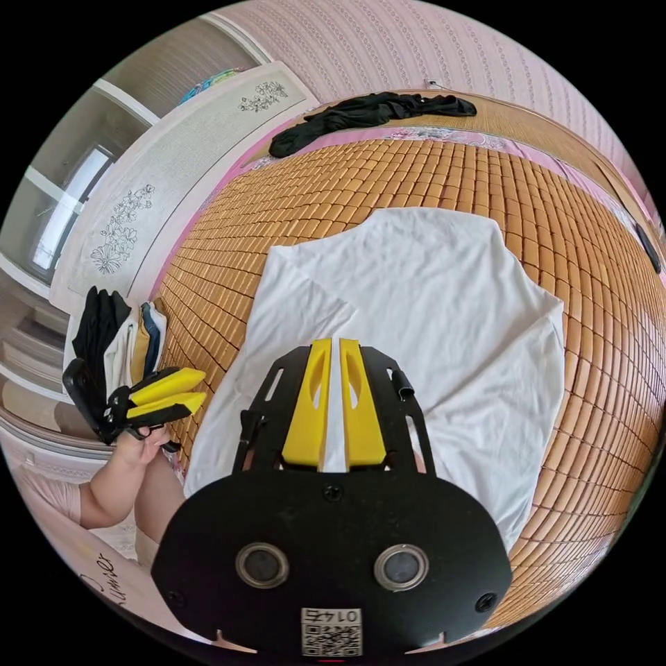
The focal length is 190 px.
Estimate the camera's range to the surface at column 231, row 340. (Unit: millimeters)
Approximately 262 mm.
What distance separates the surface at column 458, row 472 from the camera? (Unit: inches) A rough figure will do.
Maybe 5 in.
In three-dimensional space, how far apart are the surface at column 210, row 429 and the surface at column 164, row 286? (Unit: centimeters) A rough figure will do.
They're about 60 cm apart.
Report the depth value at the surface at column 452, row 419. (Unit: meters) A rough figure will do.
Close to 0.13 m.
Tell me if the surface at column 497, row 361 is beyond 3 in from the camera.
Yes
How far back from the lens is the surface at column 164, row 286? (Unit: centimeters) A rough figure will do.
Somewhere near 51 cm.
